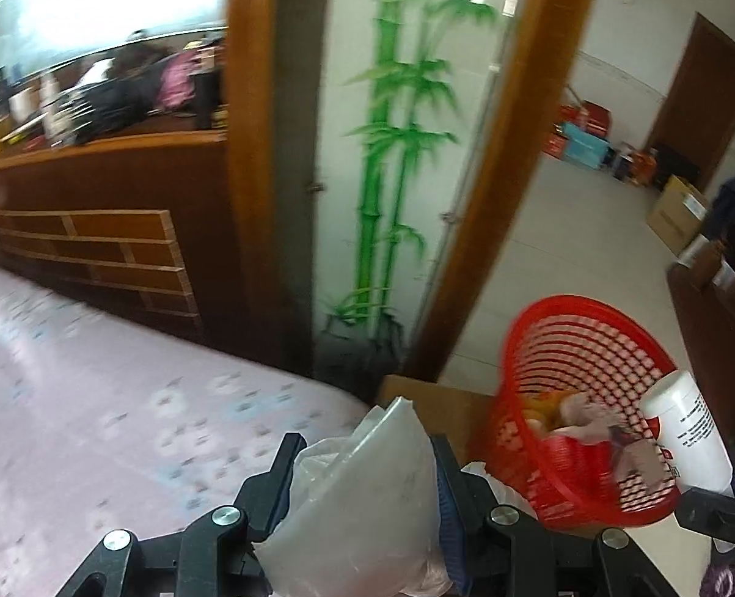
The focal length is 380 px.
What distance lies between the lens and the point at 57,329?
0.822 feet

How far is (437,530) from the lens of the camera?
0.275 feet

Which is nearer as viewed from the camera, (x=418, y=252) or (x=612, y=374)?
(x=612, y=374)

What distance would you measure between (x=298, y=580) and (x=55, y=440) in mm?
259

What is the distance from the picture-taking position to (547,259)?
170.1cm

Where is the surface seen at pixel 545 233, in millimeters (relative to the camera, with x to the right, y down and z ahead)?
(964, -378, 1868)

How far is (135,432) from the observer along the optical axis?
20.9cm

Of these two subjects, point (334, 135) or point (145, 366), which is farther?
point (334, 135)

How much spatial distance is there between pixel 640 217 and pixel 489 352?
224.2 centimetres

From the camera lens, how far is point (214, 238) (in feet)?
1.482

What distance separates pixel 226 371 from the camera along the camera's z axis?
0.835 feet

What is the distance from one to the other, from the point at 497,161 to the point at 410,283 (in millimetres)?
334

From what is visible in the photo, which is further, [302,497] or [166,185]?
[166,185]

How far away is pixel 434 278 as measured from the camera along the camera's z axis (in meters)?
0.591

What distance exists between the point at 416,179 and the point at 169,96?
1.094 ft

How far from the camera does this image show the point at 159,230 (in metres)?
0.451

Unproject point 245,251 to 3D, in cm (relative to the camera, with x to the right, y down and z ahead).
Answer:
(-15.5, -6.3, 46.1)
